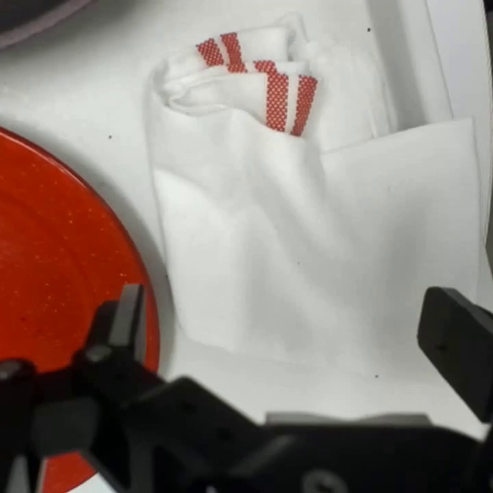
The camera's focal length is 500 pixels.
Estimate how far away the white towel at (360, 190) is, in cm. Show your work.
Real span: about 17.2 cm
Edges: (161, 216), (477, 176)
Span in pixels = sqrt((477 - 161)^2 + (216 - 176)^2) = 319 px
Distance from the camera = focal length * real span / span in pixels = 500 * 17.2 / 319 = 27.0 cm
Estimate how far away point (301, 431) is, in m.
0.092
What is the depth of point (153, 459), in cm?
9.5
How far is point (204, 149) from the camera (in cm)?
28.2
